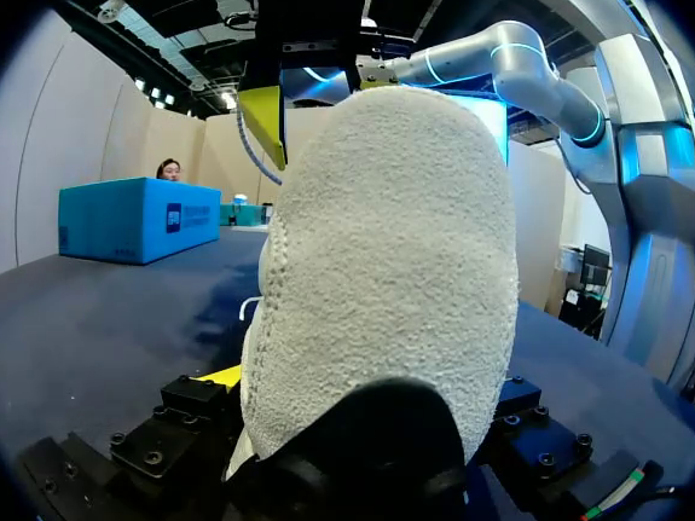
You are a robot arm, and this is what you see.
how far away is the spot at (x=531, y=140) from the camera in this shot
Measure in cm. 297.6 centimetres
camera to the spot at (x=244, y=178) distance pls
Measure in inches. 91.9 inches
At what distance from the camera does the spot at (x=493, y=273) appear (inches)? 2.0 inches
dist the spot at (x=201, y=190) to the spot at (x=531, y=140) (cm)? 445.6 centimetres
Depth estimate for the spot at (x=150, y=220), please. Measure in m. 0.324 metres
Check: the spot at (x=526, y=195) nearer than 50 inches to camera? no
